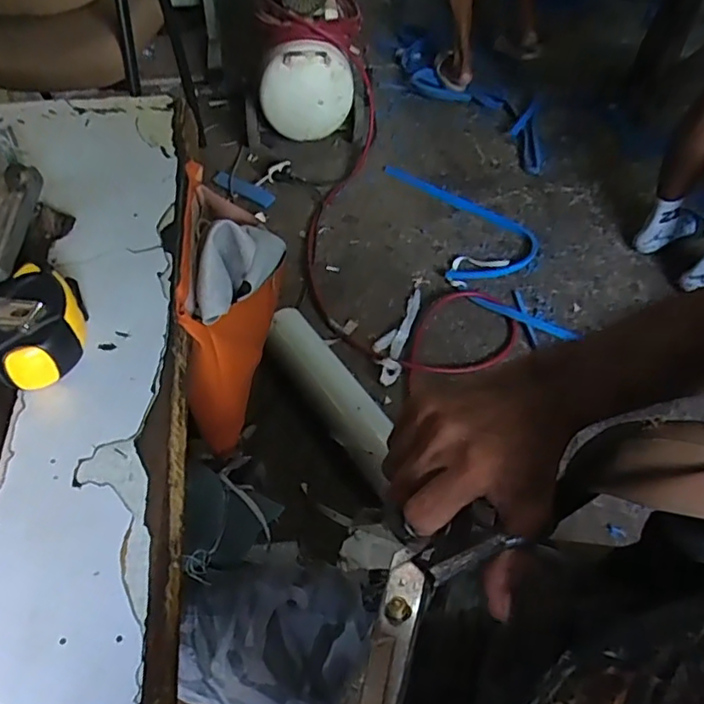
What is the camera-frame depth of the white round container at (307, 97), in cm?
164.0
